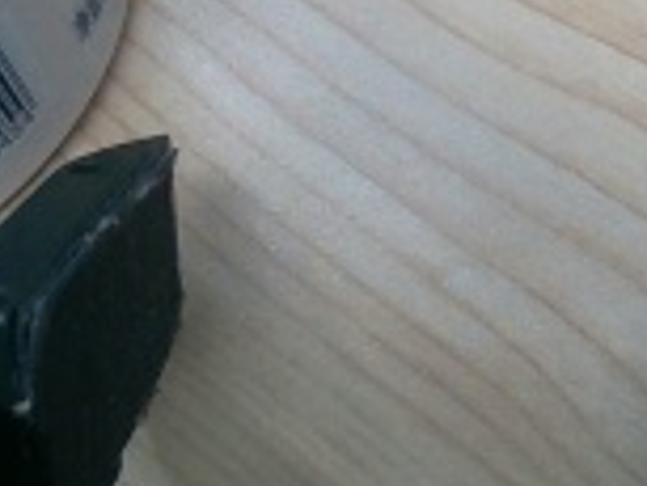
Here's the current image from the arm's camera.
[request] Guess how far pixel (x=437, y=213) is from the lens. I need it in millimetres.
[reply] 111
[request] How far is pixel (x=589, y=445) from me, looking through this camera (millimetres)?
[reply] 98
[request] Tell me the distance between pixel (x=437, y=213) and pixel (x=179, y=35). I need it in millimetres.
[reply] 43
